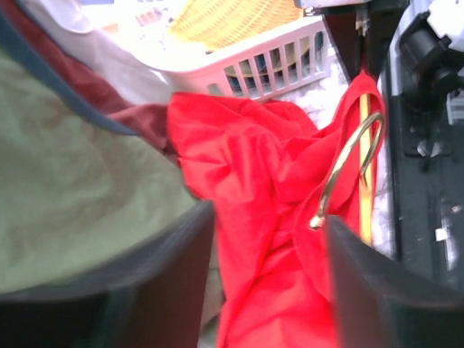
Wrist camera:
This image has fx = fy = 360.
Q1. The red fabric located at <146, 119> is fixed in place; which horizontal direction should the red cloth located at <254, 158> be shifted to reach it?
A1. left

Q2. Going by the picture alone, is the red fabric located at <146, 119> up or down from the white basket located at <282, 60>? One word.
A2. down

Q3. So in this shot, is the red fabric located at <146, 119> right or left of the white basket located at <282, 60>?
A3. left

